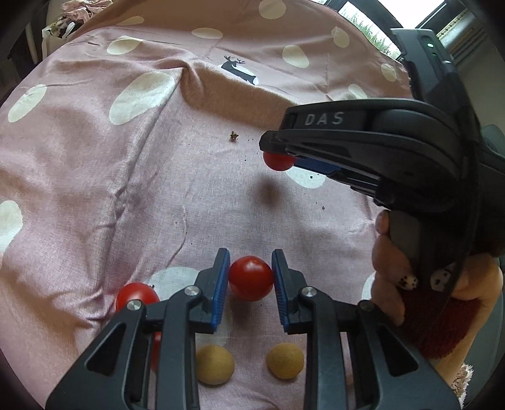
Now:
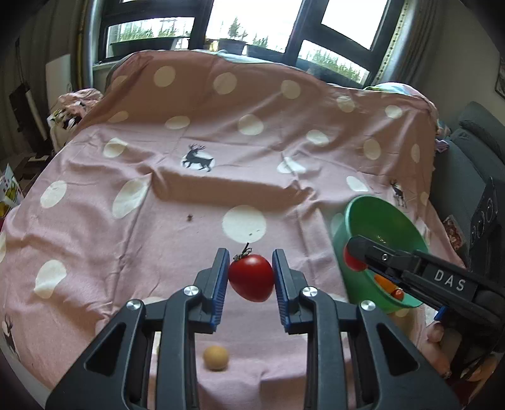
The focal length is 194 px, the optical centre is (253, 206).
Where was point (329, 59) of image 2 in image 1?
[365, 27]
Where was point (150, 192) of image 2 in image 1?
[177, 92]
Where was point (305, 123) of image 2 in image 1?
[350, 75]
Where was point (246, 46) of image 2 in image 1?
out of view
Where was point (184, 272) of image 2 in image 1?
[229, 221]
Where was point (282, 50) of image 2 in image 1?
[321, 4]
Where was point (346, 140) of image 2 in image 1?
hidden
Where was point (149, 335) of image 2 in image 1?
on the gripper
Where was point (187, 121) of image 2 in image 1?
[220, 34]
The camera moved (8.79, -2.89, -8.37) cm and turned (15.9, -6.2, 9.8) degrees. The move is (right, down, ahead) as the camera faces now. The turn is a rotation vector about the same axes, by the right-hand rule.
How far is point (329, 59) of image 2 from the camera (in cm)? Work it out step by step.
In image 1: (365, 27)
Lens distortion: too large to triangulate
Estimated depth: about 97.5 cm
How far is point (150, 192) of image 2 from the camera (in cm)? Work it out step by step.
In image 1: (177, 92)
Lens distortion: too large to triangulate
Estimated depth: about 26.6 cm
